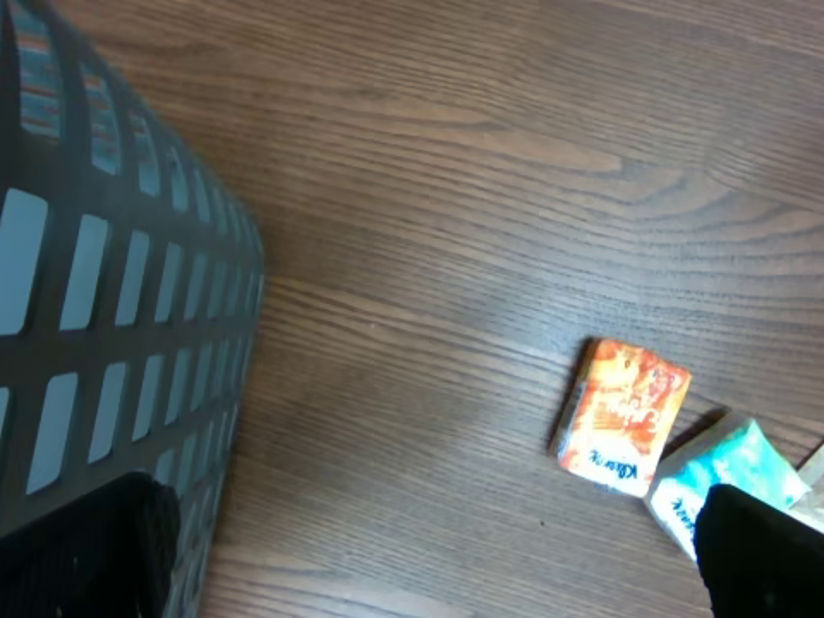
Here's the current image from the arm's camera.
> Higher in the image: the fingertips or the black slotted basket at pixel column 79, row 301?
the black slotted basket at pixel column 79, row 301
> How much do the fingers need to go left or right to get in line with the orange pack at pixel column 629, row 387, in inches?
right by 4.2 in
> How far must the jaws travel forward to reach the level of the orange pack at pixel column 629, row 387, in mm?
185 mm
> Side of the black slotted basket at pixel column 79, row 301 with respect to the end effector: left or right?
left
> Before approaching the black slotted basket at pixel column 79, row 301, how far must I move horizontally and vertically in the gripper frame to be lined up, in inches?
left by 3.0 in and up by 0.8 in
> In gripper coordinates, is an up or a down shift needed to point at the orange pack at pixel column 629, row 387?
down
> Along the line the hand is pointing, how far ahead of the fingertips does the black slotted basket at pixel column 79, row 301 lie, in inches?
1.6 in
